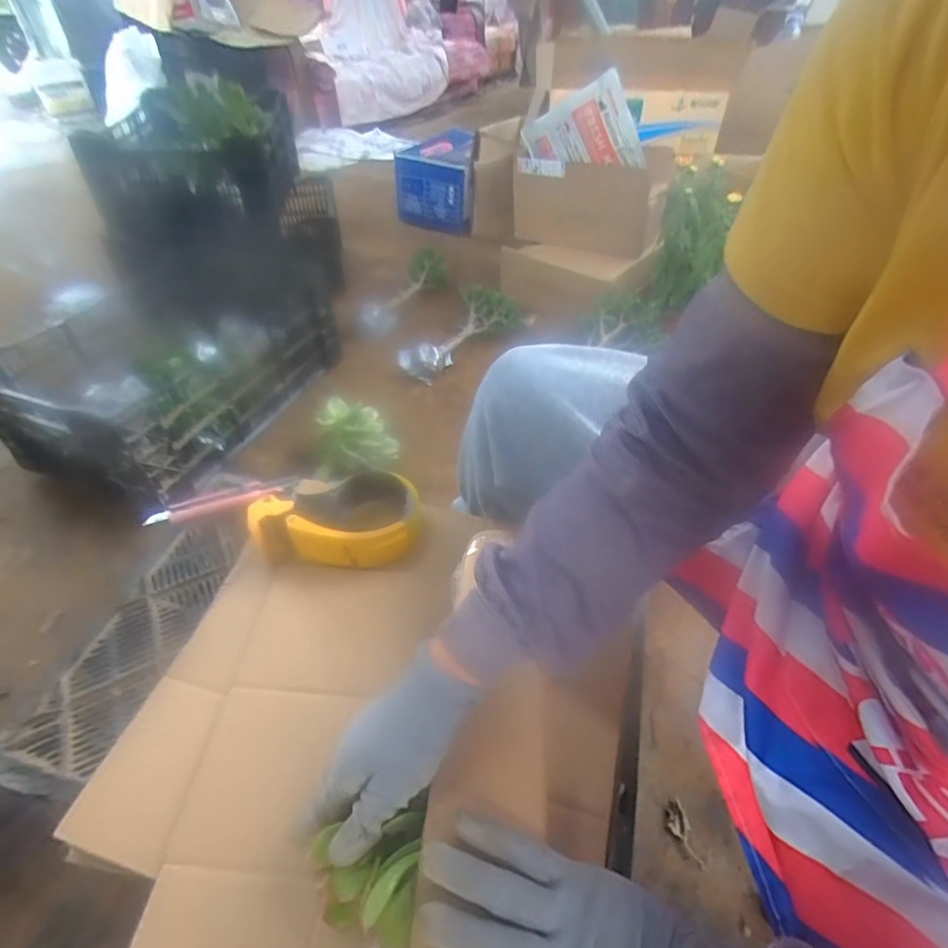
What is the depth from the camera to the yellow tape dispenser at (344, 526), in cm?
57.7
